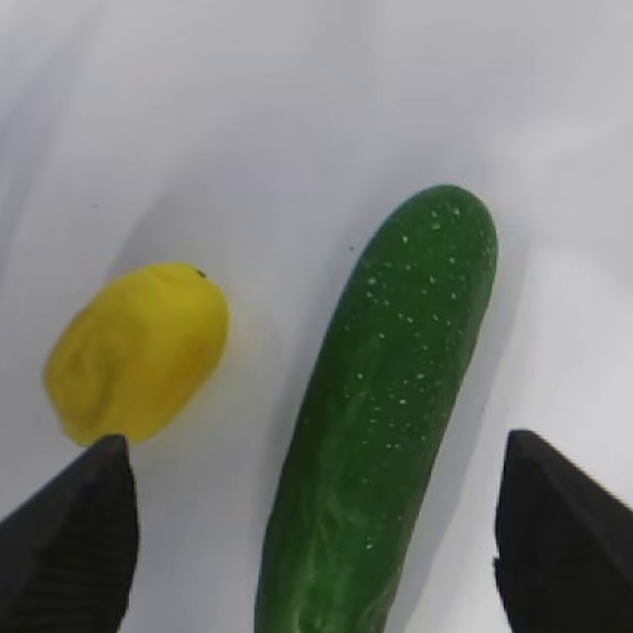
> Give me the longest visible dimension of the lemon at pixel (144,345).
6.4 cm
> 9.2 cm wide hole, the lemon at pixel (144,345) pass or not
yes
